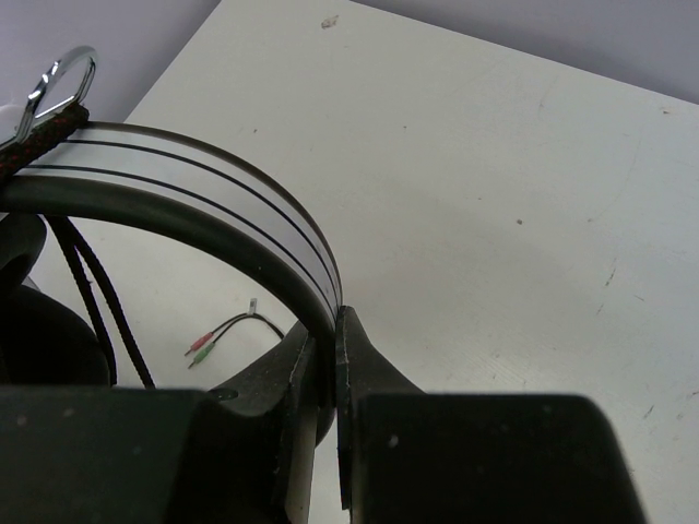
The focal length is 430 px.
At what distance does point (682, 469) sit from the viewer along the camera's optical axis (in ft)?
1.25

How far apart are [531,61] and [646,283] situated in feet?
1.05

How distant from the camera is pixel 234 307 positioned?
585 mm

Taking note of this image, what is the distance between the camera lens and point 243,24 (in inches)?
30.55

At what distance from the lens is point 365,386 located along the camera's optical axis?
3.14 inches

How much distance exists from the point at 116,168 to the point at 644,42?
1.871ft

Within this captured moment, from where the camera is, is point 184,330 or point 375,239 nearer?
point 375,239

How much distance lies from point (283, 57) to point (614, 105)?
1.644 feet

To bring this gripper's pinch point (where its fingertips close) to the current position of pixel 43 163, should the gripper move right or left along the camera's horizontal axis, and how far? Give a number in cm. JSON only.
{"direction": "left", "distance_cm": 5.7}

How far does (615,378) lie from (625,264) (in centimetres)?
12.0

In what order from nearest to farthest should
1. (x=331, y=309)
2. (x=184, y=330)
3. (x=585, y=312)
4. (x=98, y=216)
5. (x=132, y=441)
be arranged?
(x=132, y=441), (x=98, y=216), (x=331, y=309), (x=585, y=312), (x=184, y=330)

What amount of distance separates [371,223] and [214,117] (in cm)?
36.1

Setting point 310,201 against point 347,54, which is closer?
point 310,201

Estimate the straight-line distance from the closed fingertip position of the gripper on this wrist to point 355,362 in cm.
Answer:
5.7

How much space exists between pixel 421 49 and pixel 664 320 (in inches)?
18.68

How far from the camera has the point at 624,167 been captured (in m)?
0.48

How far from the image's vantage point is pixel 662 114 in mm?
485

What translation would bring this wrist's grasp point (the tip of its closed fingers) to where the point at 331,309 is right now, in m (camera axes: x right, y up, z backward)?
(0.001, 0.005, 0.028)

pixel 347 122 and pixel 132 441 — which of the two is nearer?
pixel 132 441

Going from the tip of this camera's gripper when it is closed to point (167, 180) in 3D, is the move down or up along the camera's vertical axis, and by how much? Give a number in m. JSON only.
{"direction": "up", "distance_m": 0.036}

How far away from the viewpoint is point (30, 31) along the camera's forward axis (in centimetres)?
65.3

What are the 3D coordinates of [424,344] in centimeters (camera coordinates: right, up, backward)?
(8.5, -8.7, -48.8)

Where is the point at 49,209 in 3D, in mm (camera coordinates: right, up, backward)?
(-60, 12, -84)

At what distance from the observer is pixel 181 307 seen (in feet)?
2.01

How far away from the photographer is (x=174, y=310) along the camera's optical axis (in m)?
0.61

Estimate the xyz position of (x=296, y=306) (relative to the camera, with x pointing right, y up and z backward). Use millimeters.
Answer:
(-13, -9, -104)

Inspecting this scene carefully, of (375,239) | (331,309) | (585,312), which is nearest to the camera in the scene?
(331,309)
